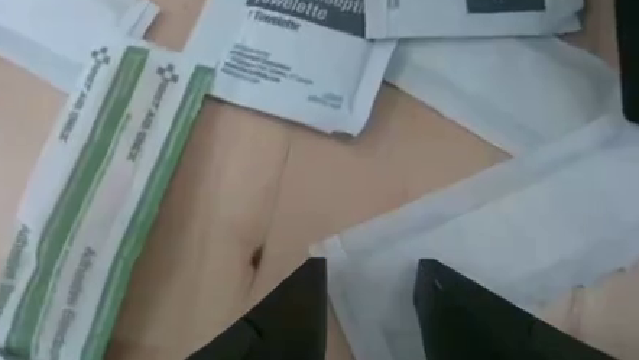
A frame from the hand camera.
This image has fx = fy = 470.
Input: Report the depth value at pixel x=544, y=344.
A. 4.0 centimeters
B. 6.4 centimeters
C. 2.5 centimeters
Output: B.
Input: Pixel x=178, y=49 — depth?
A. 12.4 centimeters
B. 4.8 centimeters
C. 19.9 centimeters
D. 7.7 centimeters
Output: A.
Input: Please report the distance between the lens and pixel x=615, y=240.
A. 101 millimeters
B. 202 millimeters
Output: A.
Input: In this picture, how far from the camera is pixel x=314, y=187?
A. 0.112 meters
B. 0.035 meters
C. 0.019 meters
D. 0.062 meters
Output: A.
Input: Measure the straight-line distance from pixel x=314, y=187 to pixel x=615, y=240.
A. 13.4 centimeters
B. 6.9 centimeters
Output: B.
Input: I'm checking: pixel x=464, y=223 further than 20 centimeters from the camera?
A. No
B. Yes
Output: A.
